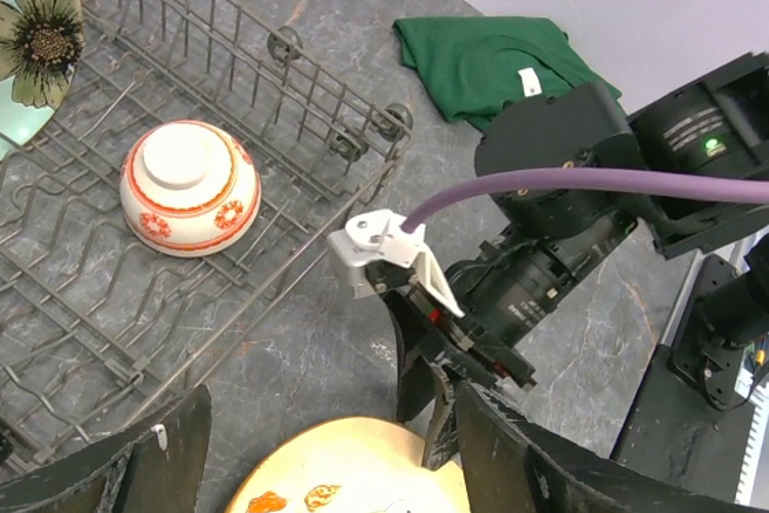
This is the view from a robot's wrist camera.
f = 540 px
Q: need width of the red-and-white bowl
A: 10.5 cm, roughly.
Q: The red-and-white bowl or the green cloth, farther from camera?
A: Looks like the green cloth.
